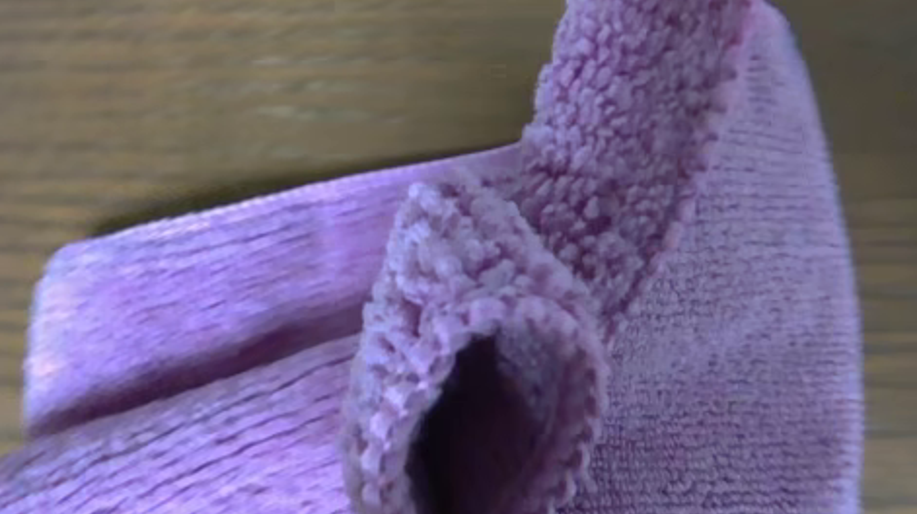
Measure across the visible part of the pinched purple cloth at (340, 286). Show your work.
Real size ≈ 18.1 cm
Endpoints: (40, 288), (852, 284)
Size in pixels = sqrt((852 - 40)^2 + (288 - 284)^2) = 812 px
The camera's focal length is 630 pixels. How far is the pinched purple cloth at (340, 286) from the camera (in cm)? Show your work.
Distance = focal length * real size / size in pixels = 630 * 18.1 / 812 = 14.0 cm
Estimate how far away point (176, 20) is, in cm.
15.5
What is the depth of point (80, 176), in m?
0.154
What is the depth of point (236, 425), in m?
0.122
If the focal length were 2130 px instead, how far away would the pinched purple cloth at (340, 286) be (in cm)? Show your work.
Distance = focal length * real size / size in pixels = 2130 * 18.1 / 812 = 47.5 cm
